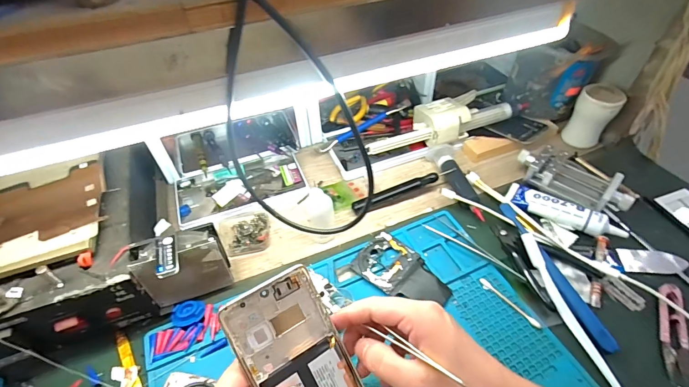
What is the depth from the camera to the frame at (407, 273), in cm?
40.6
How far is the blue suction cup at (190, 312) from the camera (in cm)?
37.4
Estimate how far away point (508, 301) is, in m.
0.378
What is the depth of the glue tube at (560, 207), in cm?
44.8
